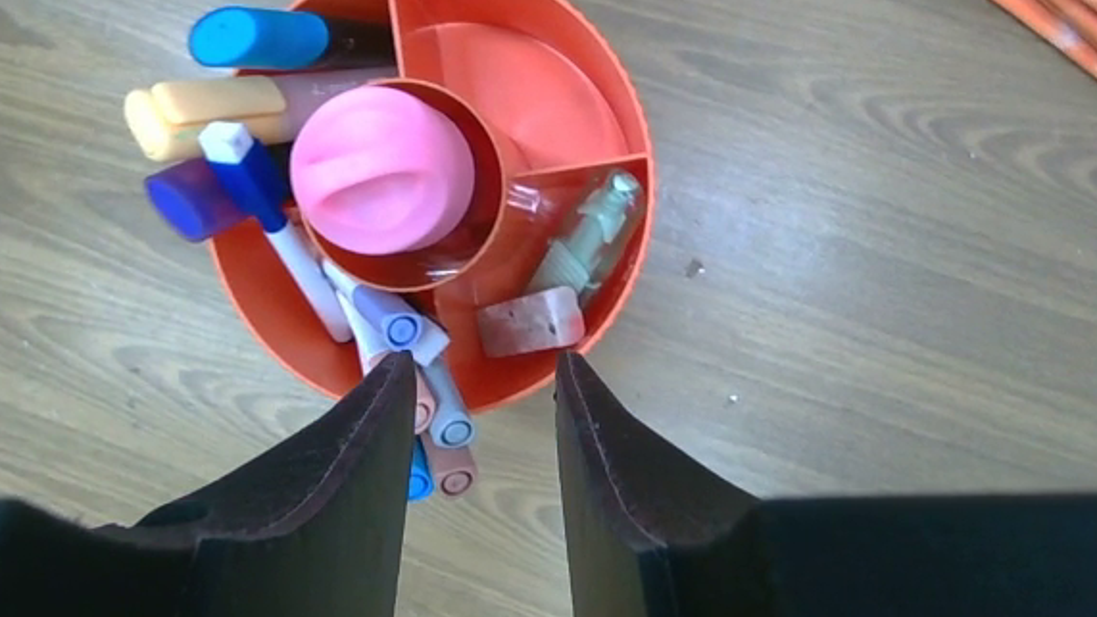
Query: Give your best guess for how wide the pink-topped highlighter seen at (381, 170) is. Measure in cm. No need to be exact.
Result: 5 cm
Query: What is the distance between the camera and the pink-topped highlighter seen at (381, 170) (cm)? No need to be exact.
Result: 18 cm
Query: how far apart the pink-topped highlighter seen at (381, 170) and the orange cup seen at (621, 256)
Measure in cm. No need to be exact.
Result: 11 cm
